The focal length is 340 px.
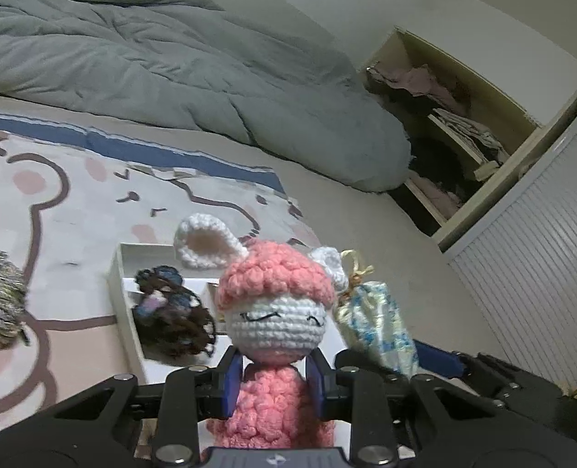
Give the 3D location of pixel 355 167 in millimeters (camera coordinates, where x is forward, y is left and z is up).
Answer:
(1049, -208, 211)

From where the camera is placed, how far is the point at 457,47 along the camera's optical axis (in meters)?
1.122

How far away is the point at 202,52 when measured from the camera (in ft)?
2.370

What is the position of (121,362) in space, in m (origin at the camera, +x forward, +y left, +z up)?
(0.263, 0.150, -0.111)

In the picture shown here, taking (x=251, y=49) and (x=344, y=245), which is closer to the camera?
(x=344, y=245)

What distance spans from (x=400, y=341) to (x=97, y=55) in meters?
0.678

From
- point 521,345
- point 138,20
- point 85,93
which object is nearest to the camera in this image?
point 85,93

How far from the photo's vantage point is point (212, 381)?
0.102m

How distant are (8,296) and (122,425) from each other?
22.9 cm

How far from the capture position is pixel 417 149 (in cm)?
139.2

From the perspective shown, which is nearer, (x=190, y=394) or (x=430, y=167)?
(x=190, y=394)

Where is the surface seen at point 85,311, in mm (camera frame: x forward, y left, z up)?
(277, 192, -68)

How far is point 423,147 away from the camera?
1398 millimetres

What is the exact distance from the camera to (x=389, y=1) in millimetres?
1205

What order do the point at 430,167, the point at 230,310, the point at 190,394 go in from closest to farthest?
the point at 190,394 < the point at 230,310 < the point at 430,167

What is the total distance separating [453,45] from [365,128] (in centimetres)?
59.4

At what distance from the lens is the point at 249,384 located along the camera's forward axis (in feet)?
0.398

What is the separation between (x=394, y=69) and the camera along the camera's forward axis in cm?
137.8

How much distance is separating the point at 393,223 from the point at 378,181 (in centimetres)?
16.9

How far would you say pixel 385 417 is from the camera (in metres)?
0.071

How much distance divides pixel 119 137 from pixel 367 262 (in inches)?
22.31

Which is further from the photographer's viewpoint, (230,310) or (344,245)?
(344,245)

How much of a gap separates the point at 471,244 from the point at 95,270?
114.9 cm
